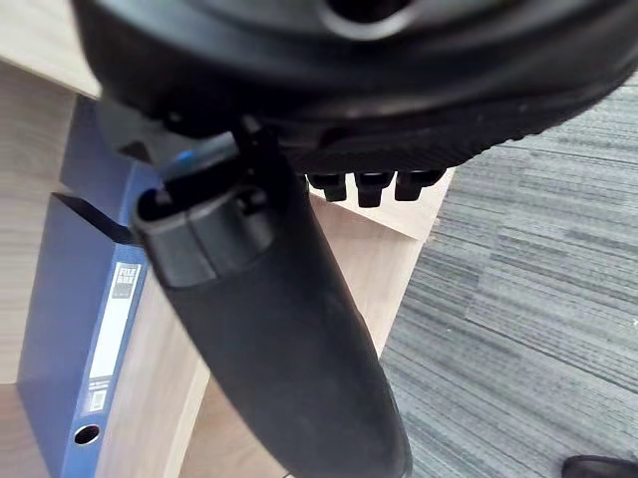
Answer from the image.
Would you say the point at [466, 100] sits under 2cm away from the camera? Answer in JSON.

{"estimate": false}

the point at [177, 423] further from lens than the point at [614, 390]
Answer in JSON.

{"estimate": false}

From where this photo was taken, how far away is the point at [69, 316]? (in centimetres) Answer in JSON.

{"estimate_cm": 31.0}

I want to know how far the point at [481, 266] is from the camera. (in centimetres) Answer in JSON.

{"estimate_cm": 55.2}

